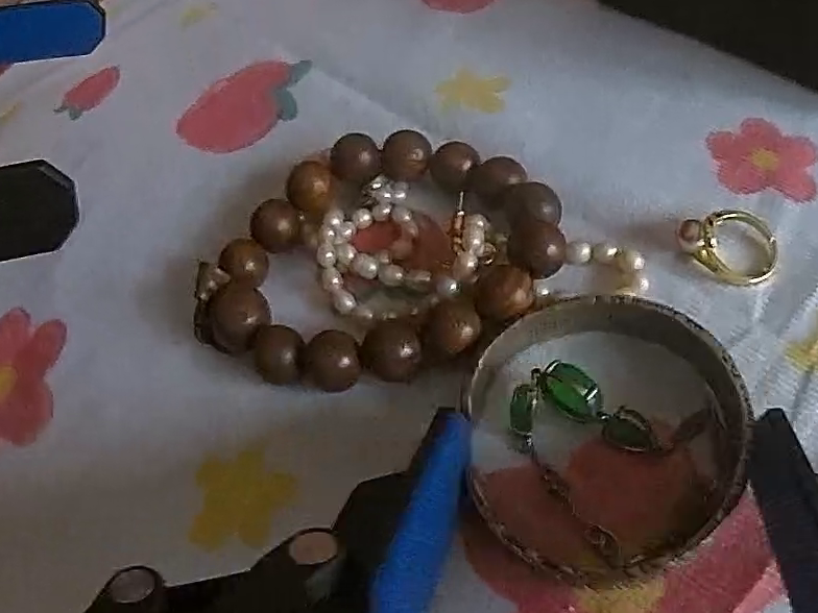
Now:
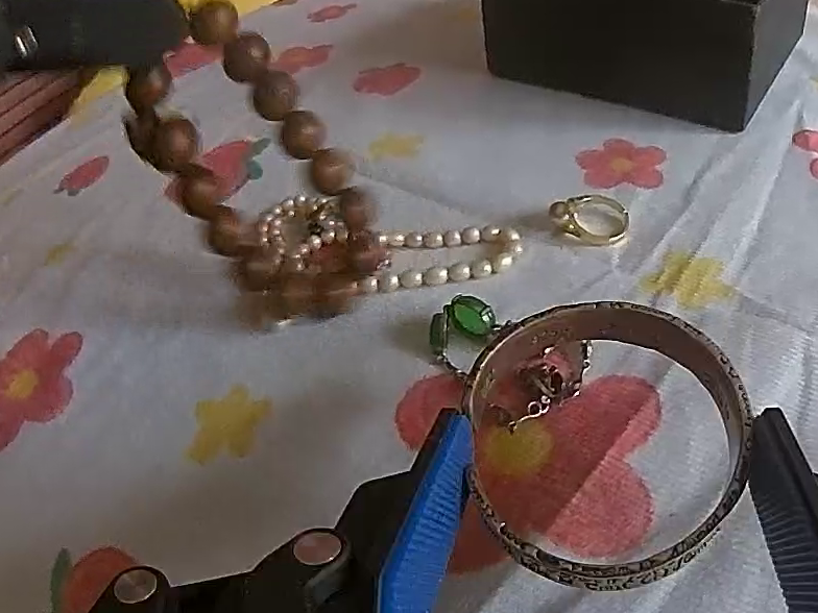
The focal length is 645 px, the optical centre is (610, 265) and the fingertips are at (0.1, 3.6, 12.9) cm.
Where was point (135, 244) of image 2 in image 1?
[137, 198]
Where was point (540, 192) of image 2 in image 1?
[659, 187]
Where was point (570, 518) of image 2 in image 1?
out of view
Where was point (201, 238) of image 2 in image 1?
[218, 199]
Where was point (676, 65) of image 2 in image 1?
out of view
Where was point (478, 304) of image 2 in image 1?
[581, 380]
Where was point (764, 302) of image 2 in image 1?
out of view
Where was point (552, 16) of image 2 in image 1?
out of view
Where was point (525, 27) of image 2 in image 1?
out of view
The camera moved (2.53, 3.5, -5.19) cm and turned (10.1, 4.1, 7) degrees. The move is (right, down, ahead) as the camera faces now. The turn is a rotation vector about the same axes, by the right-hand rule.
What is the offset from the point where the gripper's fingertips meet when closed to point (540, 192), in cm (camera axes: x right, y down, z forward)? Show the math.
Same point in image 1: (659, 187)
Lens distortion: small
With the camera's turn undone = (659, 187) rotated by (-10.1, -4.1, -7) degrees = (610, 298)
Parallax in y = 298 - 192 = 106 px
Pixels from centre = 298 - 265 = 33 px
Depth = (focal length × move down - pixels from centre × move ahead) / parallax = (645 × 3.5 - 33 × (-5.19)) / 106 = (2257.5 - (-171.27)) / 106 = 2428.77 / 106 = 22.9 cm
Right of the camera = (x - centre x) × depth / focal length = (540 - 610) × 22.9 / 645 = -2.5 cm
Down from the camera = (y - centre y) × depth / focal length = (192 - 265) × 22.9 / 645 = -2.6 cm
From the fingertips = (right, down, depth) - fingertips = (-2.5, -2.6, 22.9) - (0.1, 3.6, 12.9) = (-2.6, -6.2, 10.0) cm
Would the fingertips close on that exact spot? no
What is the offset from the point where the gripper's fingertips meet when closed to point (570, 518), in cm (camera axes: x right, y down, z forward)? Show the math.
Same point in image 1: out of view, so can't triangulate
Estimated depth ≈ 13.5 cm
Right of the camera ≈ -0.9 cm
Down from the camera ≈ 5.6 cm
From the fingertips = (right, down, depth) - fingertips = (-0.9, 5.6, 13.5) - (0.1, 3.6, 12.9) = (-1.0, 2.0, 0.6) cm
Would the fingertips close on that exact spot? no
